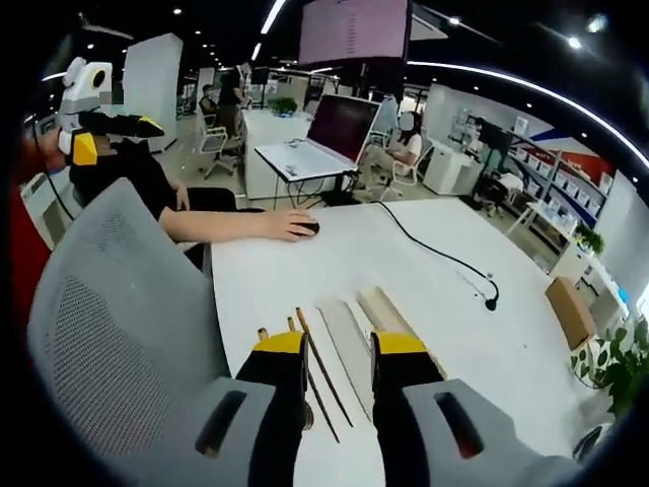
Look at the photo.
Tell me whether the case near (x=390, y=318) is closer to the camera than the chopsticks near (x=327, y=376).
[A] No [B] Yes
A

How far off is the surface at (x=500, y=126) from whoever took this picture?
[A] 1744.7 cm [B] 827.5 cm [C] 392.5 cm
C

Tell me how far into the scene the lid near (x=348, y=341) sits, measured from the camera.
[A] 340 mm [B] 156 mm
A

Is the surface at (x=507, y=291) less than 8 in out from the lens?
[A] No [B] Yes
A

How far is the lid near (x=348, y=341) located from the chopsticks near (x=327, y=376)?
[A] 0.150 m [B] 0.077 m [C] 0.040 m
B

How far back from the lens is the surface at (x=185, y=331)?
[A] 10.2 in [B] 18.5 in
A

